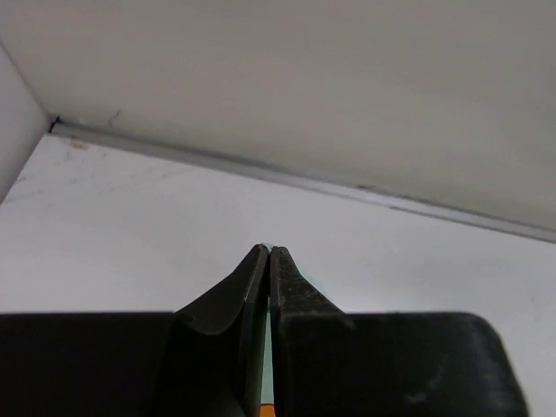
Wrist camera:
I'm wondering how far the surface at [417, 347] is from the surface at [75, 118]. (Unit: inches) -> ~26.5 inches.
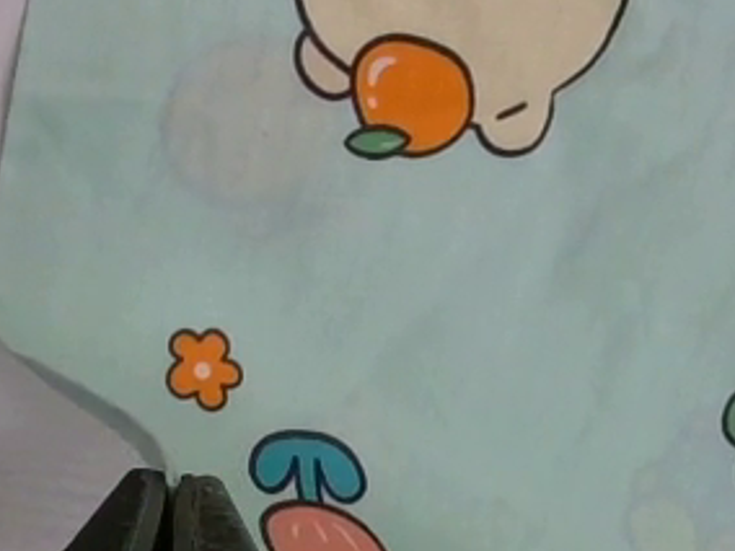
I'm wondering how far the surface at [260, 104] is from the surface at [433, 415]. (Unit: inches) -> ~3.0 inches.
